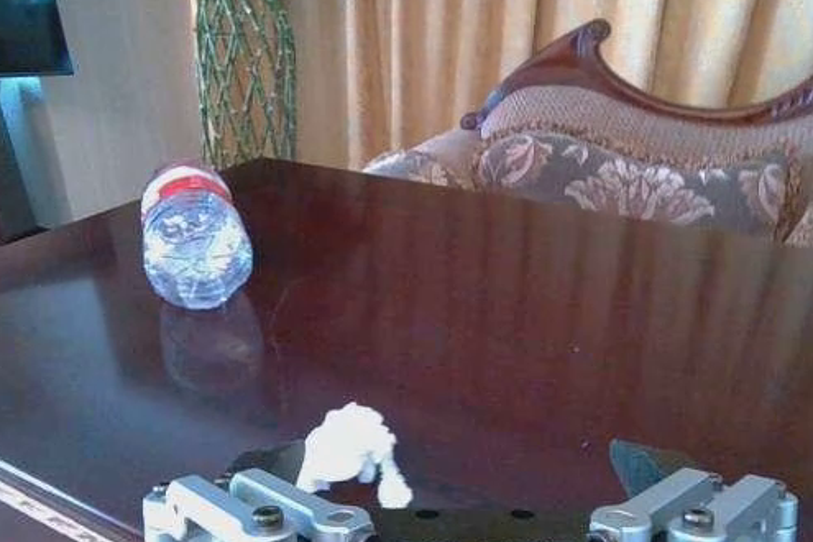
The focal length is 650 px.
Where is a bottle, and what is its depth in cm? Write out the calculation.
Pixel: (197, 240)
Edges: (143, 241), (248, 234)
Span in pixels = √((248 − 143)² + (241 − 234)²) = 105 px
Real span ≈ 6.4 cm
Distance from the camera = focal length × real span ÷ span in pixels = 650 × 6.4 ÷ 105 = 39.6 cm
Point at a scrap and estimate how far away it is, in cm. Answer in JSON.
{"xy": [350, 445], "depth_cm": 26.0}
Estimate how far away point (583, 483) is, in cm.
27.7
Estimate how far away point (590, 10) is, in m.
2.040
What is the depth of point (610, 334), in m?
0.385
